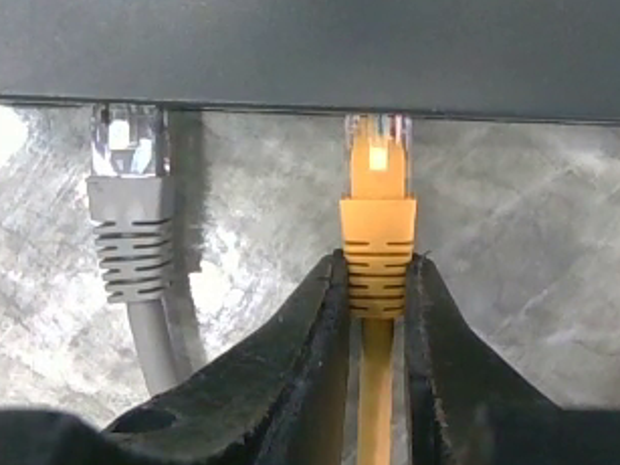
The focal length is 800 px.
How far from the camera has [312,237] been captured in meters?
0.154

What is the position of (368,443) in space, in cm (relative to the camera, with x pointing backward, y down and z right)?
(-15.1, 3.9, 1.1)

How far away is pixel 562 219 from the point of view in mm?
149

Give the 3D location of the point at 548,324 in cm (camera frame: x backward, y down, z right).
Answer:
(-15.2, 1.8, 4.6)

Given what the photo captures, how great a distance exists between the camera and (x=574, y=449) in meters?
0.032

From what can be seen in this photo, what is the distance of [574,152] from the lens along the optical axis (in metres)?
0.148

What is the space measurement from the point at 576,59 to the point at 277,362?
0.069m

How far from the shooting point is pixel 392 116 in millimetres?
130

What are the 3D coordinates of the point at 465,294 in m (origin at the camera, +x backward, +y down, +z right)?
(-0.153, 0.012, 0.030)

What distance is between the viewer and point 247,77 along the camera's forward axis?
0.425 feet

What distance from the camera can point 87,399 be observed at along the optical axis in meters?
0.162

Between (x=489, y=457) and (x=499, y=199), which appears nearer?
(x=489, y=457)

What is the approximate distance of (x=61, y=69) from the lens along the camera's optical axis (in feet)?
0.437

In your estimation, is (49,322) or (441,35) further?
(49,322)

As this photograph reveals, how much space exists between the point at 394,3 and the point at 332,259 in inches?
1.81

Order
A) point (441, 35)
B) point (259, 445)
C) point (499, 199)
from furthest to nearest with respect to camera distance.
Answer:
point (499, 199), point (441, 35), point (259, 445)

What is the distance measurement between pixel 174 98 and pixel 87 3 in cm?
2.1

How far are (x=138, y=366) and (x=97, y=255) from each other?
0.075 ft

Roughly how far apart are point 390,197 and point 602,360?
0.177ft

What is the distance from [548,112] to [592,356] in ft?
0.175

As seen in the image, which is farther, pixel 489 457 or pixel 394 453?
pixel 394 453

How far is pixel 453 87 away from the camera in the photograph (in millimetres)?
126

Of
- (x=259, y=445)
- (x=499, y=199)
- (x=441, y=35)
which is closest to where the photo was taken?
(x=259, y=445)
